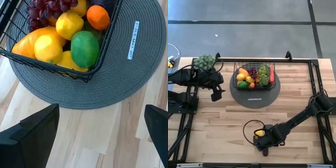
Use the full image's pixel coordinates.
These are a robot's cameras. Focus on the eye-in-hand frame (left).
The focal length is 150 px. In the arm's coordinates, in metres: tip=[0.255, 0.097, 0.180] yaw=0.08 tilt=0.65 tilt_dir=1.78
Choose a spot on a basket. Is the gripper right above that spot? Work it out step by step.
Basket: pixel (34, 28)
Spot straight below the gripper: (106, 124)
Gap right in the picture ≈ -0.142 m
Gap up in the picture ≈ 0.192 m
Picture right, in the arm's axes = (cos(yaw), sin(yaw)) = (cos(0.08), sin(0.08)) = (0.997, 0.080)
Picture up, in the arm's axes = (-sin(yaw), cos(yaw)) = (-0.080, 0.997)
Move = gap right · picture right + gap up · picture up = -0.142 · (0.997, 0.080) + 0.192 · (-0.080, 0.997) = (-0.157, 0.180) m
Goal = tip + move = (0.255, 0.097) + (-0.157, 0.180) = (0.098, 0.277) m
Distance to move = √((-0.157)² + 0.180²) = 0.239 m
Lined up (within 0.02 m)? 0.239 ≥ 0.02, so no
